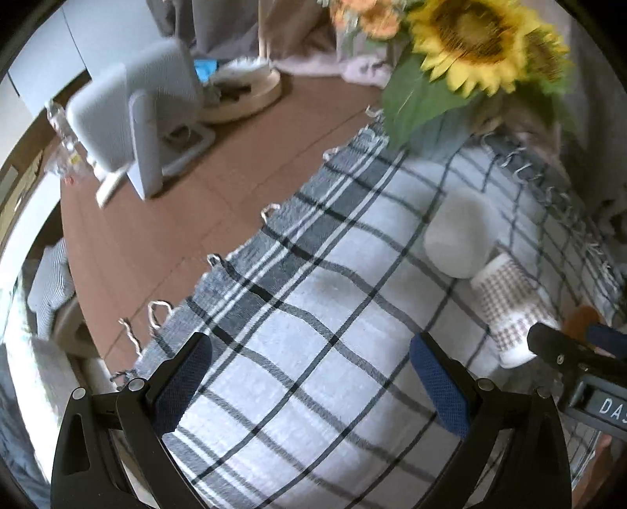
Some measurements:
Work out which of the point at (250,80) and the point at (424,217) is closer to the camera.
Answer: The point at (424,217).
how far between the point at (424,217) and the point at (250,80)
Answer: About 0.350 m, straight-line.
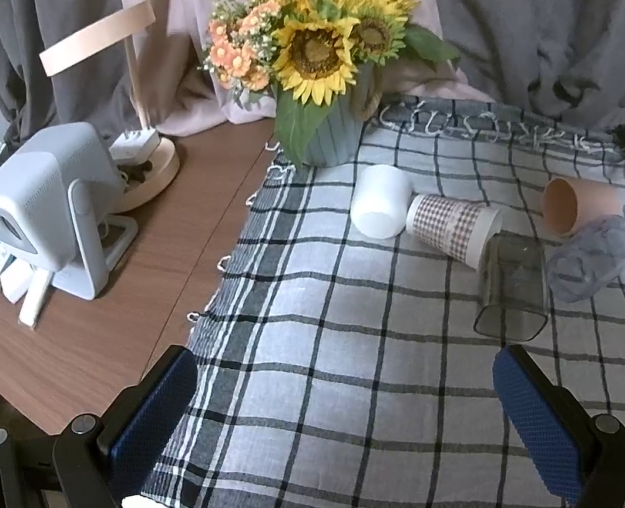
Work out which of the point at (160,211) and the point at (383,52) is closer to the camera.
Answer: The point at (383,52).
how far between the point at (160,211) and the point at (383,52)
Answer: About 0.375 m, straight-line.
